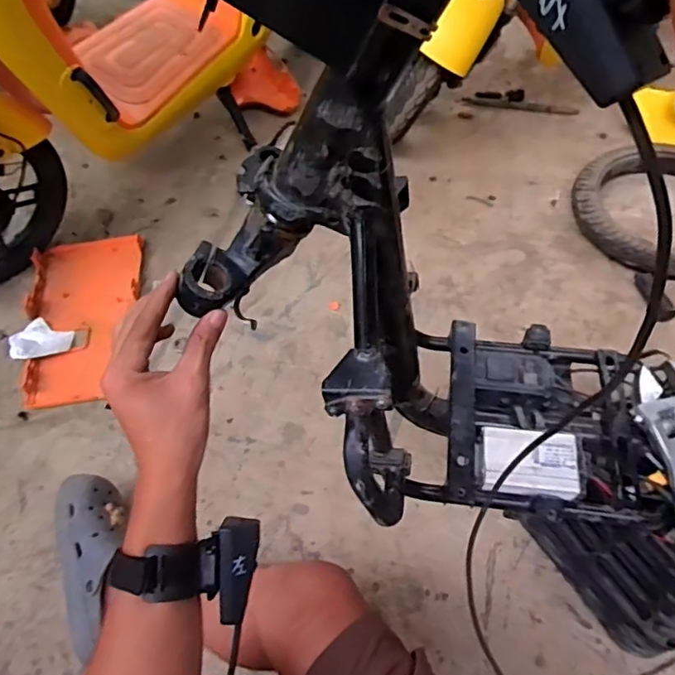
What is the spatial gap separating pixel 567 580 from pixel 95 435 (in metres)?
0.77

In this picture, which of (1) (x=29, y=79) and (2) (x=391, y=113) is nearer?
(1) (x=29, y=79)

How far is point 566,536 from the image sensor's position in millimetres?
745

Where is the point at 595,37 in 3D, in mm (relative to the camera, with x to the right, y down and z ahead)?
(87, -101, 196)

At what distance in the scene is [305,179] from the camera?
382 mm

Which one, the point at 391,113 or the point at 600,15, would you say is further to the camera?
the point at 391,113

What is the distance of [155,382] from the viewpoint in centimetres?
37.7

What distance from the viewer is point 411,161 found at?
4.383 ft

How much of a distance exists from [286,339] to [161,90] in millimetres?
541

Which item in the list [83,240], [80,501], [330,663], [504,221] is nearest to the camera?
[330,663]

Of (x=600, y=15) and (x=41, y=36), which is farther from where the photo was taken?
(x=41, y=36)

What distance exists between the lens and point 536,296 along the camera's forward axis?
3.721 ft

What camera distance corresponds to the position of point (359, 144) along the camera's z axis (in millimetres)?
358

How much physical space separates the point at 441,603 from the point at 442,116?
1122 millimetres

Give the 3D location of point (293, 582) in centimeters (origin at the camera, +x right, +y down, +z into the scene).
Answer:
(-4.3, 24.1, 54.5)

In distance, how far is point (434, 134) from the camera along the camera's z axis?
1.39 metres

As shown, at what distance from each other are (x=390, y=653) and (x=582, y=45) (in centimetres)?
48.4

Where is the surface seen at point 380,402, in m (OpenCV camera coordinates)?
(0.031, 0.047, 0.411)

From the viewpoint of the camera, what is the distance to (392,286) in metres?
0.47

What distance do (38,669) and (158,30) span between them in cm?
127.1

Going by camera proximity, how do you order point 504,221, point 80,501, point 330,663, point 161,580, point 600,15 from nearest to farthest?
point 600,15, point 161,580, point 330,663, point 80,501, point 504,221

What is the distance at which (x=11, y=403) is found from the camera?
97.0cm

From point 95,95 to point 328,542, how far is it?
32.36 inches
